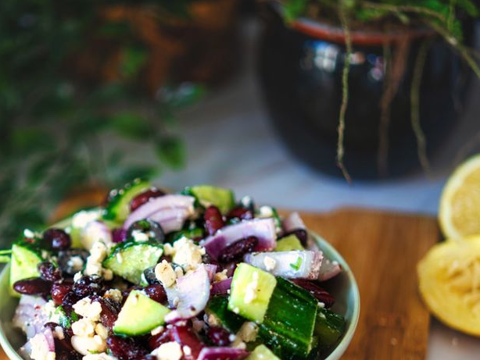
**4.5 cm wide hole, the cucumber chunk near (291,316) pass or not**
Yes.

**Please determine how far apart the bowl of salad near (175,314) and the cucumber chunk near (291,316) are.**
5 cm.

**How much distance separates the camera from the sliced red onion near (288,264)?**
58 cm.

